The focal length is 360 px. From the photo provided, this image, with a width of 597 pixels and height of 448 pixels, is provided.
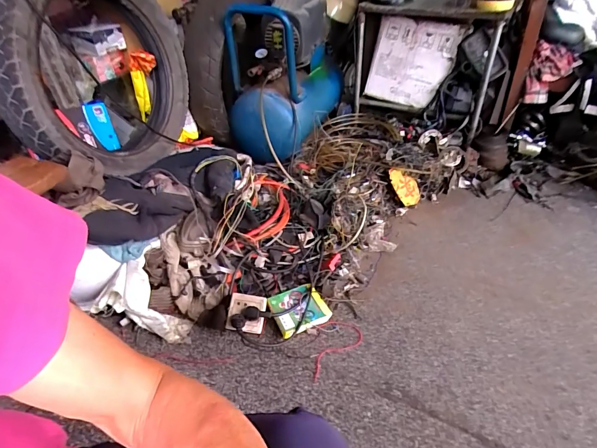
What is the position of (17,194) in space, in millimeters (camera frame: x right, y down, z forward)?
(-170, -18, 220)

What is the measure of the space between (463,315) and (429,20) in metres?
1.031

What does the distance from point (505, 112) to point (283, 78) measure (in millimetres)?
850

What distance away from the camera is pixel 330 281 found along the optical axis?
941 mm

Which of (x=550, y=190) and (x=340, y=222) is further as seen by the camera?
(x=550, y=190)

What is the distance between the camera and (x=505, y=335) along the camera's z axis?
84.3cm

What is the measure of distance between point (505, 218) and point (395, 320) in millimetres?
588

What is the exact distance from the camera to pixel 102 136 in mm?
1119

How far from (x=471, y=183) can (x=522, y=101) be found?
369mm

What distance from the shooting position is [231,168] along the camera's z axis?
1.159 metres

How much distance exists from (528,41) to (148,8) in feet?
4.151

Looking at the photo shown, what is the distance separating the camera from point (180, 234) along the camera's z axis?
3.221 feet

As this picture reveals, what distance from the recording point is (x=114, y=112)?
1.252 meters

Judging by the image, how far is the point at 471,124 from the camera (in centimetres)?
138.0

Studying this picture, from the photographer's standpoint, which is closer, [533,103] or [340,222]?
[340,222]

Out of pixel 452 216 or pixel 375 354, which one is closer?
pixel 375 354

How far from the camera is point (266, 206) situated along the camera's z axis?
3.914 ft

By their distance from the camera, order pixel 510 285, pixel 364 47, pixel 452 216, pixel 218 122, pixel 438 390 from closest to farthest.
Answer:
pixel 438 390 < pixel 510 285 < pixel 452 216 < pixel 218 122 < pixel 364 47

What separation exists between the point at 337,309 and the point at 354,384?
0.195 metres

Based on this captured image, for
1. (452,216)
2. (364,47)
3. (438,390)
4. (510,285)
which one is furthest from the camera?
(364,47)

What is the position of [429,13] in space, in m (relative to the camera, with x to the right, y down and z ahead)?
(0.458, -0.733, 1.265)

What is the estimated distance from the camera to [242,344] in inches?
33.37

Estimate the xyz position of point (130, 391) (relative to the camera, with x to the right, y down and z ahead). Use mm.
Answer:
(-117, 117, 252)
